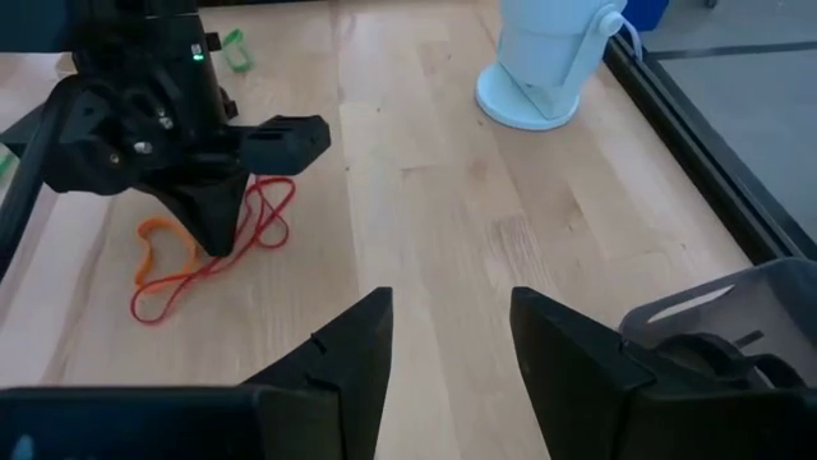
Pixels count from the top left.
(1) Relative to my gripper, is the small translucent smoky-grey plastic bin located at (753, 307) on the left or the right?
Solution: right
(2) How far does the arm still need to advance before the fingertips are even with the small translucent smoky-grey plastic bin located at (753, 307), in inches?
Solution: roughly 4.8in
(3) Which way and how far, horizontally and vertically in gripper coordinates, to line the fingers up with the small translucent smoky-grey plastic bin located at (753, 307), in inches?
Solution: 7.8in to the right, then 2.9in down
